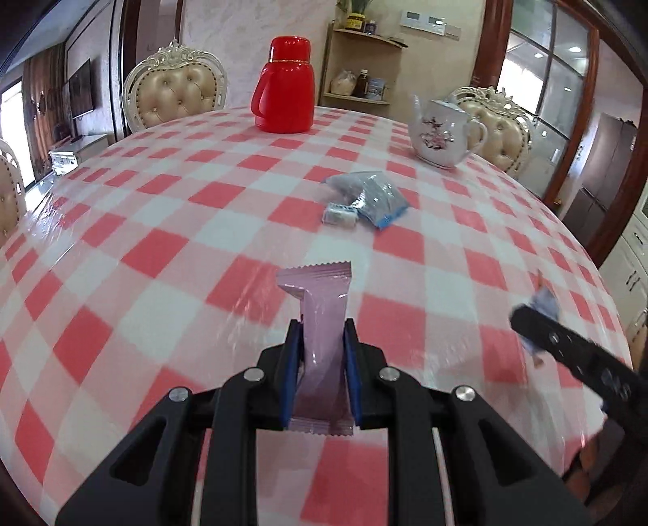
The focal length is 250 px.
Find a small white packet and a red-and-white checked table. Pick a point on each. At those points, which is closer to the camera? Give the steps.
Small white packet: at (340, 215), depth: about 25.3 cm
Red-and-white checked table: at (162, 227), depth: about 22.7 cm
Compare the depths: 22.7 < 25.3
Answer: red-and-white checked table
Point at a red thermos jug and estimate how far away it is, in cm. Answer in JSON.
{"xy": [286, 87], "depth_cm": 42.4}
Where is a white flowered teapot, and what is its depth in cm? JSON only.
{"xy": [442, 136], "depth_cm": 41.3}
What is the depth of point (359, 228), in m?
0.264
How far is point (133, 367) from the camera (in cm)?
12.2
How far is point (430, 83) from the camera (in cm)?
100.0
